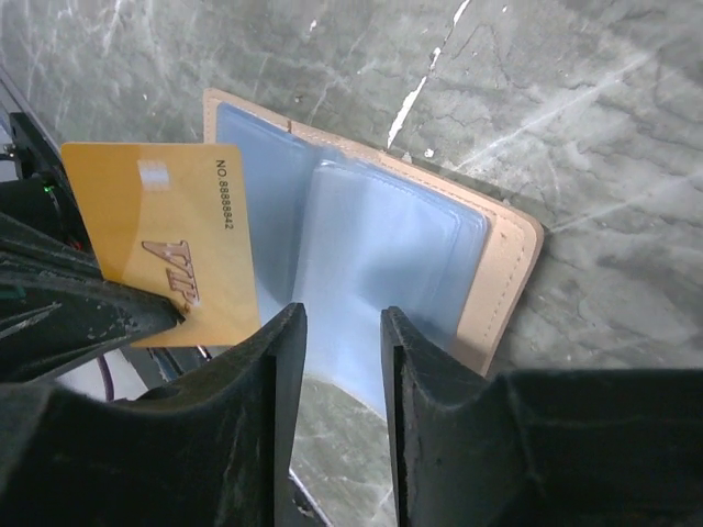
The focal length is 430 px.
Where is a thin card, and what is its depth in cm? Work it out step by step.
Location: (162, 208)
Edge pixels: (94, 250), (248, 233)
Size in the image = √((248 - 94)² + (250 - 233)²) = 155 px
Actual size ≈ 5.3 cm
Distance from the camera = focal length × actual size / size in the image = 430 × 5.3 / 155 = 14.7 cm
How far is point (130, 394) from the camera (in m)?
0.401
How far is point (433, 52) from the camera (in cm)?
12.5
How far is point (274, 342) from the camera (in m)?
0.105
